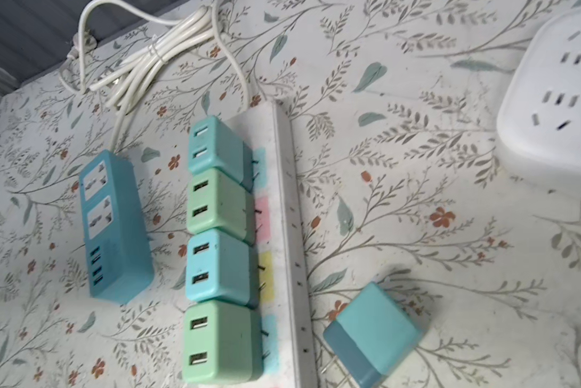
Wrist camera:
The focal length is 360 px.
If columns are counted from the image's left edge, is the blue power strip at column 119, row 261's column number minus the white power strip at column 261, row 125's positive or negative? negative
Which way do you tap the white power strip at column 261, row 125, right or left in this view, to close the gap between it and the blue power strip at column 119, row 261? left
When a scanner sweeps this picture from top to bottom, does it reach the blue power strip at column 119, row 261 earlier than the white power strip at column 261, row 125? no
